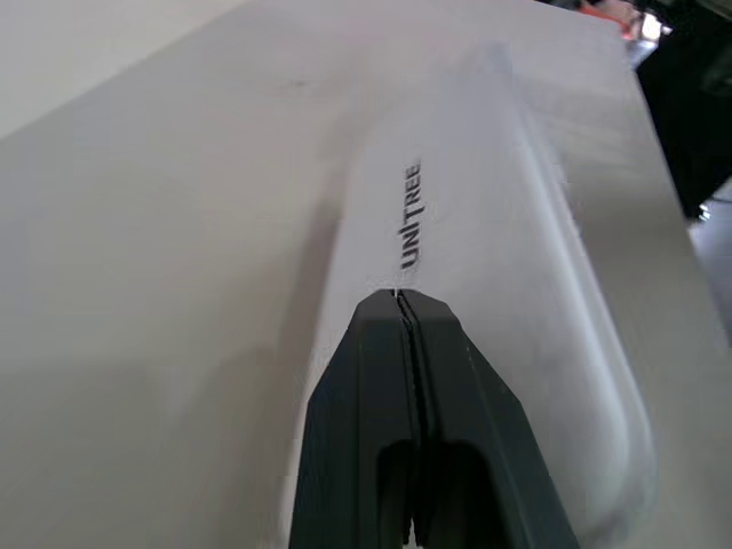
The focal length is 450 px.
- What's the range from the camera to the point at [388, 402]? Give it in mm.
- About 61 millimetres
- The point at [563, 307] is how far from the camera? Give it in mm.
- About 90 millimetres
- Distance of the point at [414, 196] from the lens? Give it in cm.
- About 14.3 centimetres
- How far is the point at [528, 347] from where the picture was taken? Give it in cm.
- About 9.1 centimetres
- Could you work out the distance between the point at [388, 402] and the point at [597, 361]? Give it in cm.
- About 4.4 centimetres
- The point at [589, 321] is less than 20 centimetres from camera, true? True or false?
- True
